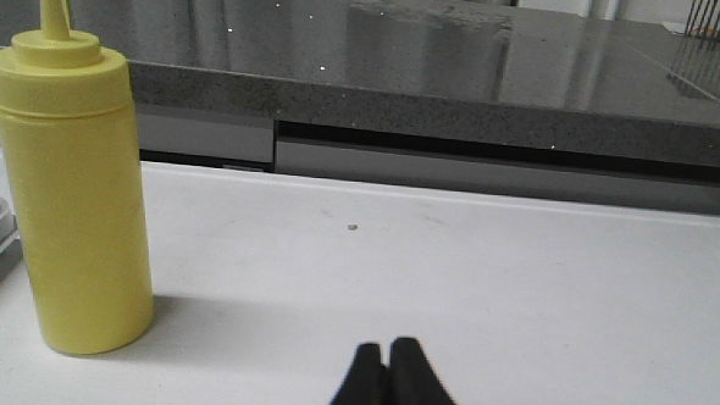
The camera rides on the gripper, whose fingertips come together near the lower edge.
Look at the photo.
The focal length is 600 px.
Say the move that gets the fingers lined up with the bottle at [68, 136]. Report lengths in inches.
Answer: Left 6 inches and up 0 inches
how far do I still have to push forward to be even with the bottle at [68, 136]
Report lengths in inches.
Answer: 7 inches
